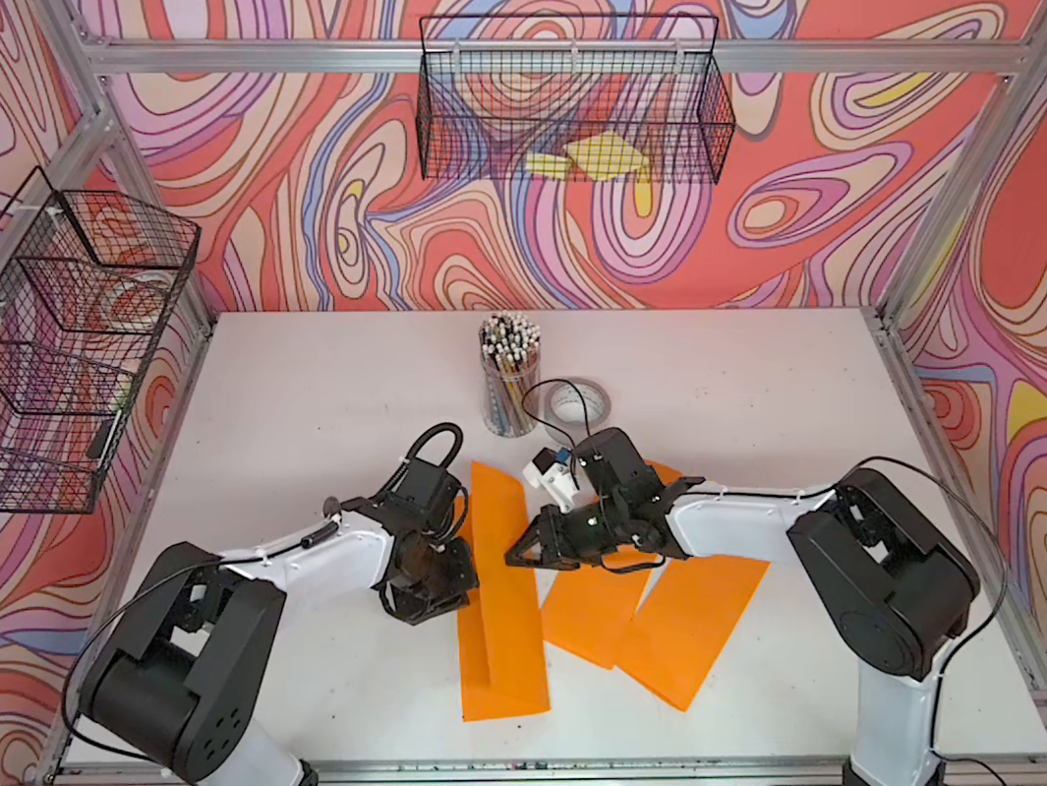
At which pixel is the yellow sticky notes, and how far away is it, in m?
(601, 154), 0.931 m
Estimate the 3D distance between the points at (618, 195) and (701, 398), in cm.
34.0
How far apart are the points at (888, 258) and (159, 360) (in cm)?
119.7
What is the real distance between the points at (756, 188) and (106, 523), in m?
1.055
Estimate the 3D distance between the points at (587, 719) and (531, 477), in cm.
28.5
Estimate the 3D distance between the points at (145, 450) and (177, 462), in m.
0.066
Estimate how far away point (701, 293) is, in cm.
125.5
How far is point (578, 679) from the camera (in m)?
0.854
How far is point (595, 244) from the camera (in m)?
1.172
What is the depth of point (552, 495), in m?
0.866
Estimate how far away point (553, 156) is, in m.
0.839
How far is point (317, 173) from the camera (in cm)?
106.7
